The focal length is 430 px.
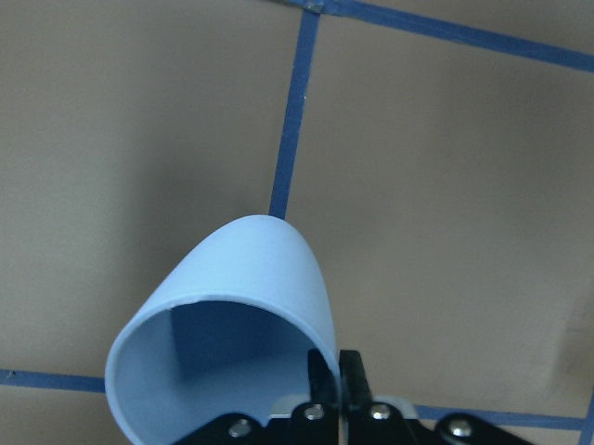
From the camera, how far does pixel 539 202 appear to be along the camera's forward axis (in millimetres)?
270

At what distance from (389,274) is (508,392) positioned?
12.2 cm

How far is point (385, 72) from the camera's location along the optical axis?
246 mm

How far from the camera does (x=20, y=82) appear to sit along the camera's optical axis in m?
0.227

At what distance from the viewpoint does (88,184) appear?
240 mm

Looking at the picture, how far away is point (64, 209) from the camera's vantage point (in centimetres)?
24.1

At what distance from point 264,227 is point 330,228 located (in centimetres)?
6.7

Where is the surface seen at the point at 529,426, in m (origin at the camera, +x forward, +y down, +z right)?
(0.299, 0.141, 0.160)

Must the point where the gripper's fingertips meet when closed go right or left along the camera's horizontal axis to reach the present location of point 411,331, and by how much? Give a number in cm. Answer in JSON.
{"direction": "right", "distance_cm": 6.0}

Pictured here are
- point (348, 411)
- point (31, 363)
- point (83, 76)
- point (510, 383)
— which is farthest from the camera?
point (510, 383)

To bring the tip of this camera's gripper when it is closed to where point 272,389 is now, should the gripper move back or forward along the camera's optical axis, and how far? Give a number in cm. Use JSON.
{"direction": "forward", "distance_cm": 2.2}

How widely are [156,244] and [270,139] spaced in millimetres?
90

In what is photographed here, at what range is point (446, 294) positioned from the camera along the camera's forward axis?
0.901 ft

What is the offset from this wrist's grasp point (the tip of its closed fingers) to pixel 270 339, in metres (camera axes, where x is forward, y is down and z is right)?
(0.055, 0.000, -0.027)

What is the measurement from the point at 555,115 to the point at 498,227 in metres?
0.075

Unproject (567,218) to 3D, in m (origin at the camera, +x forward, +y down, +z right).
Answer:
(0.274, -0.004, 0.171)

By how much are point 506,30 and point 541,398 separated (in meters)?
0.242

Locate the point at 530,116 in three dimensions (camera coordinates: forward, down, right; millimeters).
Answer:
(260, -65, 139)

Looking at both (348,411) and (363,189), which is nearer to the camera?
(348,411)

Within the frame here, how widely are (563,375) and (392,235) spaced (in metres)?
0.161

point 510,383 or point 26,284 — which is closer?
point 26,284

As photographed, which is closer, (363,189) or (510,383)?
(363,189)

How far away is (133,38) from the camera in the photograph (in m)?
0.229

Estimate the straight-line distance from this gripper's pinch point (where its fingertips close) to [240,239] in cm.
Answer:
6.6

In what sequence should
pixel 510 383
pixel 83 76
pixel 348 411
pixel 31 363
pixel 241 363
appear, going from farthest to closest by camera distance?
pixel 510 383
pixel 31 363
pixel 83 76
pixel 241 363
pixel 348 411

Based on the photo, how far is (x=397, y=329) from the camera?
0.903 feet

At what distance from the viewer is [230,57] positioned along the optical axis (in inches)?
9.30
